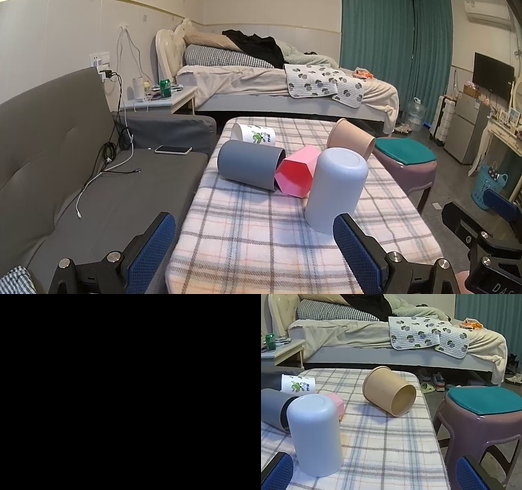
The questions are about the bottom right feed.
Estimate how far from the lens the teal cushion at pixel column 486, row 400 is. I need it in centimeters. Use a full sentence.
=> The camera is separated from the teal cushion at pixel column 486, row 400 by 58.0cm.
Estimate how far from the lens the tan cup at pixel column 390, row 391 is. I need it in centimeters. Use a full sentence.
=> The camera is separated from the tan cup at pixel column 390, row 391 by 38.1cm.
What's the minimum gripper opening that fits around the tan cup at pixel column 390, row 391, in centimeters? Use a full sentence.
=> The tan cup at pixel column 390, row 391 is approximately 7.8cm in width.
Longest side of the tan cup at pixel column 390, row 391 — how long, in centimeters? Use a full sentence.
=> At its longest, the tan cup at pixel column 390, row 391 measures roughly 11.6cm.
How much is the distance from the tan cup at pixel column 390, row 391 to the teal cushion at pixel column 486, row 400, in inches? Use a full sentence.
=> In the real scene, the tan cup at pixel column 390, row 391 and the teal cushion at pixel column 486, row 400 are separated by 15.6in, point to point.
